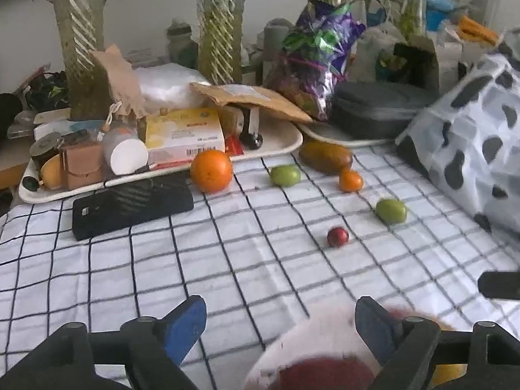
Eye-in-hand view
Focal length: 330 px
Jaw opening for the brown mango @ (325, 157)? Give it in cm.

4.1 centimeters

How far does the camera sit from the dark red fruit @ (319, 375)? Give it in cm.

15.7 centimeters

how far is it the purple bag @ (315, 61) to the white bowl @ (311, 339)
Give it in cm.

42.0 centimeters

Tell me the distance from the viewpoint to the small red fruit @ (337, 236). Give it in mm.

331 millimeters

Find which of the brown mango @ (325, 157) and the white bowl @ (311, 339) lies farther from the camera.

The brown mango

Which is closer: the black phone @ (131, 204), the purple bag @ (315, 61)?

The black phone

